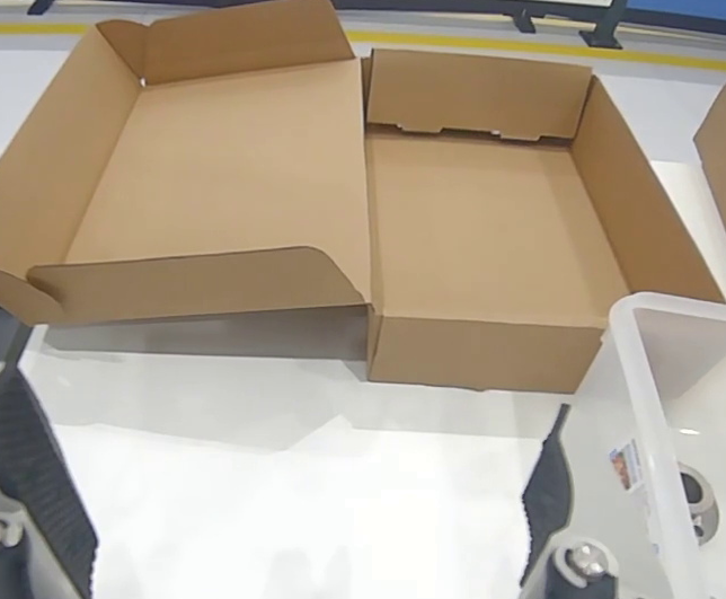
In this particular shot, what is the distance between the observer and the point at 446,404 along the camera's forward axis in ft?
1.144

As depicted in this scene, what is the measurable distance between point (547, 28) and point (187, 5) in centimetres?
133.3

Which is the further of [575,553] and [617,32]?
[617,32]

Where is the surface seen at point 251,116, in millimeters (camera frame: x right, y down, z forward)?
(-91, -150, 458)

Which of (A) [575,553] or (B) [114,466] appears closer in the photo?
(A) [575,553]

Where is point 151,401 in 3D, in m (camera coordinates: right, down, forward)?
(-0.131, 0.062, 0.319)

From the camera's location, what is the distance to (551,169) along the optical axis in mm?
547

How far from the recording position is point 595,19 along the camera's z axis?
7.150ft

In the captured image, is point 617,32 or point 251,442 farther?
point 617,32

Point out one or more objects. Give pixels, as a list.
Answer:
- metal bushing (699,503)
- clear plastic bin (634,318)

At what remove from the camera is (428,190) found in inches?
19.80

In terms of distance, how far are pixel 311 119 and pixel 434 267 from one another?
153 mm

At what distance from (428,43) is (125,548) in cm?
216.0

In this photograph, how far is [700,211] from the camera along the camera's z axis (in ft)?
1.749

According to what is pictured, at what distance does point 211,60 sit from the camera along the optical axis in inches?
19.64

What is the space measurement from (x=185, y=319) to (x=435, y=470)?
0.193 m

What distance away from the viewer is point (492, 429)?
0.342 metres

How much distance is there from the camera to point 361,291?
0.322 m
